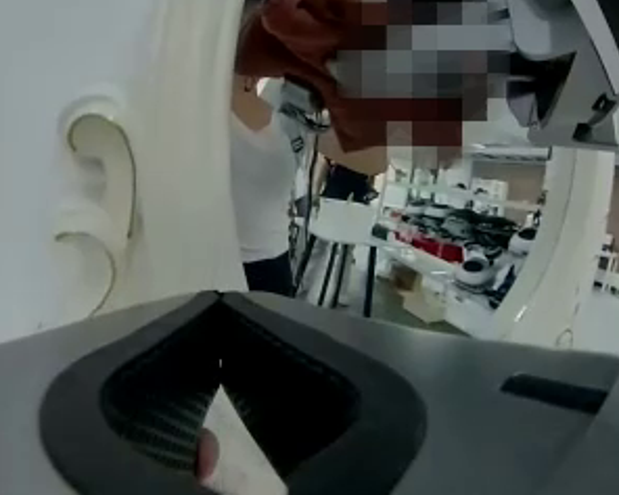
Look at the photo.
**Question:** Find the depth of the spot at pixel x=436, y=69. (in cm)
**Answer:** 13.8cm.

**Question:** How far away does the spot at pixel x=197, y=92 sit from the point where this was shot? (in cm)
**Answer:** 13.6cm.

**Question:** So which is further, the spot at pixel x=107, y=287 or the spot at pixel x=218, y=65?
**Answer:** The spot at pixel x=107, y=287.

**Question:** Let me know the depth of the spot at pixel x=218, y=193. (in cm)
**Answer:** 16.7cm.

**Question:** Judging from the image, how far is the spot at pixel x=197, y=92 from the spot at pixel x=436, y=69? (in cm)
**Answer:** 11.9cm.

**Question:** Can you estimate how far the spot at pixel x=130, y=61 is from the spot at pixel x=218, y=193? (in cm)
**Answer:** 8.6cm.

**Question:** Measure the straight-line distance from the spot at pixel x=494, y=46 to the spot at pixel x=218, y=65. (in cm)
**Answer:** 13.2cm.

